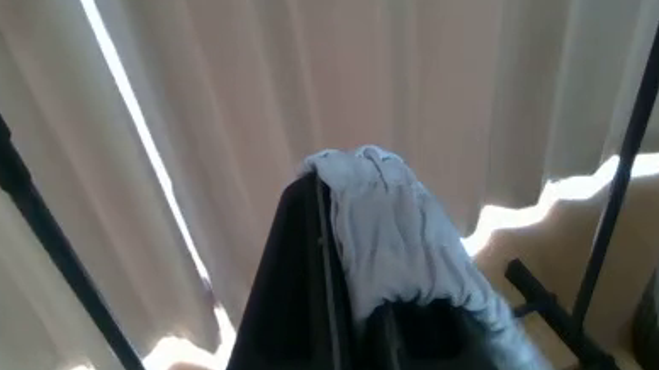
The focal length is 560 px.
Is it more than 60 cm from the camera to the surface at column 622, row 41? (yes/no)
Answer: yes
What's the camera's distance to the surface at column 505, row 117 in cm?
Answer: 115.9
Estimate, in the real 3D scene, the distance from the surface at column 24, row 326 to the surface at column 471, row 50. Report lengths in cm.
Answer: 94.8
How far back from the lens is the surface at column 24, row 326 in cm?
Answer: 97.1
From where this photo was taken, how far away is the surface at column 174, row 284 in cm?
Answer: 103.8
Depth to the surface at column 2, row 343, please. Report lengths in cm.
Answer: 97.3
